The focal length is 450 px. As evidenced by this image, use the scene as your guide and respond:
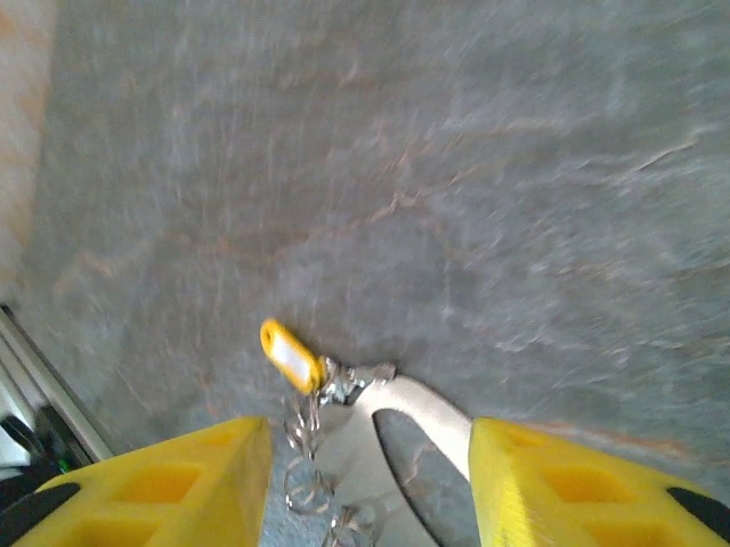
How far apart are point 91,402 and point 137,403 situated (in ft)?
0.262

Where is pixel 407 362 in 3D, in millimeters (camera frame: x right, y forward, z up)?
(16, 189, -40)

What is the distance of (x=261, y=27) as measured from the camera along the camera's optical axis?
24.8cm

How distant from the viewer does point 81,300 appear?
0.386m

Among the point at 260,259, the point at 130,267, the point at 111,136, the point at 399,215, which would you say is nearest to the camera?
the point at 399,215

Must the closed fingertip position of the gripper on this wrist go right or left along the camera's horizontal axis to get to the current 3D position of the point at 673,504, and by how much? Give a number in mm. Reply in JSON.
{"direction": "right", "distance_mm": 41}

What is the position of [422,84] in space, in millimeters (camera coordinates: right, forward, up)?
(22, 187, 78)

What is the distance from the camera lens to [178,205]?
0.969 feet

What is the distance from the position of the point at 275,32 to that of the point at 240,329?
6.54 inches

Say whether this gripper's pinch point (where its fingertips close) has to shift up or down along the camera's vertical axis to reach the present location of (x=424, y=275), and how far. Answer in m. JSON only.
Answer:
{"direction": "up", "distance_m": 0.033}

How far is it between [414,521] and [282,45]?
24.1 centimetres

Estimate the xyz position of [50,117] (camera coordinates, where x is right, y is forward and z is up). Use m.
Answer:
(-0.312, 0.432, 0.149)

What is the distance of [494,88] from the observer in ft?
0.551

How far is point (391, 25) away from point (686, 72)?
11.7cm

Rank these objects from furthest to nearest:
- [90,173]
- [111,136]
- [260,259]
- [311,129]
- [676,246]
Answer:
1. [90,173]
2. [111,136]
3. [260,259]
4. [311,129]
5. [676,246]

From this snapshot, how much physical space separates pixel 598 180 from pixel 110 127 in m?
0.364

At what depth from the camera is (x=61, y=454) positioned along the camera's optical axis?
38.3 centimetres

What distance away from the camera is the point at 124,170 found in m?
0.341

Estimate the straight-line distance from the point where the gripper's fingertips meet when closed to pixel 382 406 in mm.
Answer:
104

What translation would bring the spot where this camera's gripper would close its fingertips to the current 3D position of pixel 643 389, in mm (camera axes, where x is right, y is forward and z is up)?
(85, 45, -2)

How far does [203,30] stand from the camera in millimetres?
281

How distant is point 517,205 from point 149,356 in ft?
0.895

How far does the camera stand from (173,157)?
299 mm

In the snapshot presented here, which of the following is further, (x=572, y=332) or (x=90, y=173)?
(x=90, y=173)

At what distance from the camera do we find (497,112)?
0.549 ft

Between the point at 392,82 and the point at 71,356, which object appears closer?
the point at 392,82

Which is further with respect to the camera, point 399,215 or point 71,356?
point 71,356
